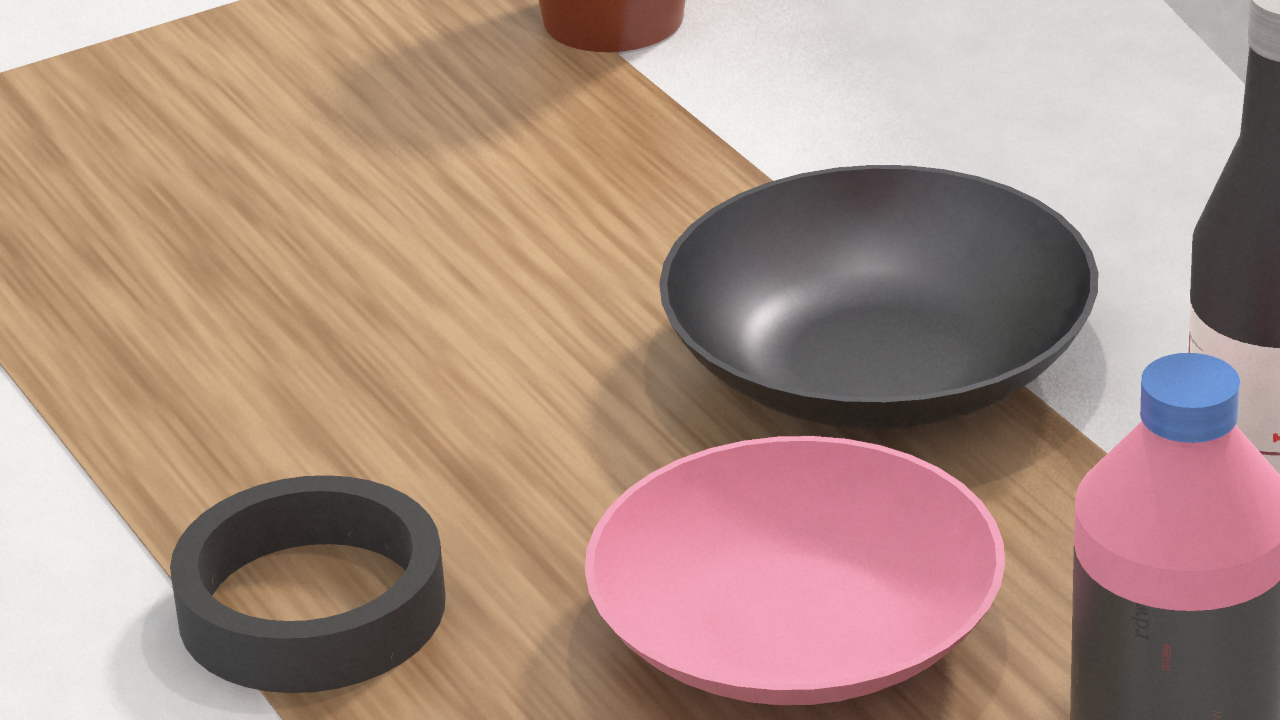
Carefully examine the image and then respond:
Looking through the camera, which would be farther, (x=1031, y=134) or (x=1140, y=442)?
(x=1031, y=134)

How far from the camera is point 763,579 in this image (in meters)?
1.296

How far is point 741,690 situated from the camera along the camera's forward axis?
1.207m

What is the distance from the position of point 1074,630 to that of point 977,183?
318 mm

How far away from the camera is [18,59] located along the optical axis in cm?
165.3

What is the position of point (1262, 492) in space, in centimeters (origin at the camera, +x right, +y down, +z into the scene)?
(19.2, 4.1, 112.8)

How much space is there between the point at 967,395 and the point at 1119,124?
0.269 m

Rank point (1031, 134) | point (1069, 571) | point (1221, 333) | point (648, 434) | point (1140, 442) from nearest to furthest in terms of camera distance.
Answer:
point (1140, 442) < point (1221, 333) < point (1069, 571) < point (648, 434) < point (1031, 134)

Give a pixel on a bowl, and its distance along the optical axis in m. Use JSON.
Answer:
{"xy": [879, 293], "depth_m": 1.447}

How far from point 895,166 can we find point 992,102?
134 mm

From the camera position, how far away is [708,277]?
142.7 cm

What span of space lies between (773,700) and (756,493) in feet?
0.409

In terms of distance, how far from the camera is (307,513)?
1.326 m

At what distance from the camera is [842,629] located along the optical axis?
1.271 meters

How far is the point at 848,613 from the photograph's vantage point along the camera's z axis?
1.278 m

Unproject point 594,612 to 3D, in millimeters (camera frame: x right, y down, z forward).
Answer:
(-16, 89, 1292)

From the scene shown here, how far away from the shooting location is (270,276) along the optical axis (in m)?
1.487

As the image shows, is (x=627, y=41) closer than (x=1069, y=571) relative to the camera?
No
